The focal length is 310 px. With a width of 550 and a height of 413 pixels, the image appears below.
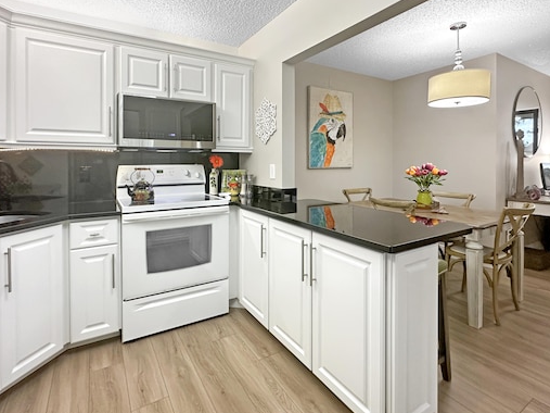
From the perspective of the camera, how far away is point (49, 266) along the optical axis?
181cm

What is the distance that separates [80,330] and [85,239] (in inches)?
23.6

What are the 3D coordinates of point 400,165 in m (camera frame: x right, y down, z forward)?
(1.92, -0.64, 4.72)

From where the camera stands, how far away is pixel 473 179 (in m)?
3.84

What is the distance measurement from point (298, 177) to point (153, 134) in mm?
1995

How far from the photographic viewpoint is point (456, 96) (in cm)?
260

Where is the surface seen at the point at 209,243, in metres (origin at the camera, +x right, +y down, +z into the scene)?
(-0.51, 0.28, 2.41)

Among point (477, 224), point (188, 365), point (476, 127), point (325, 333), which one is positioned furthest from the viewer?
point (476, 127)

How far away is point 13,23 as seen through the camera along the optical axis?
186 centimetres

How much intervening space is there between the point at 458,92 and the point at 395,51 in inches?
45.0

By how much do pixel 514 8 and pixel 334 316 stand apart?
2850 mm

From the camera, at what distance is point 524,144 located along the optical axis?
396 cm

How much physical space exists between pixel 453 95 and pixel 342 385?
2426mm

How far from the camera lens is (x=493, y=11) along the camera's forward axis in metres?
2.48

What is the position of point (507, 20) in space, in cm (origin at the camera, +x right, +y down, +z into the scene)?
(204, -164, 263)

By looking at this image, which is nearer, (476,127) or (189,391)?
(189,391)

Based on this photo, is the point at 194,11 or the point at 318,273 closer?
the point at 318,273

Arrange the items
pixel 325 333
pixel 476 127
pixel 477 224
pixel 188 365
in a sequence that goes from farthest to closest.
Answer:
pixel 476 127 > pixel 477 224 > pixel 188 365 > pixel 325 333

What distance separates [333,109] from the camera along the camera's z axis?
401cm

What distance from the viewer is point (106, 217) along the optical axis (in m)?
2.03

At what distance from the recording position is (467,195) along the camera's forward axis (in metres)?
3.37

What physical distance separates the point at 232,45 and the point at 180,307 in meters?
2.53

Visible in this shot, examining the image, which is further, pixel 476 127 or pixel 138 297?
pixel 476 127
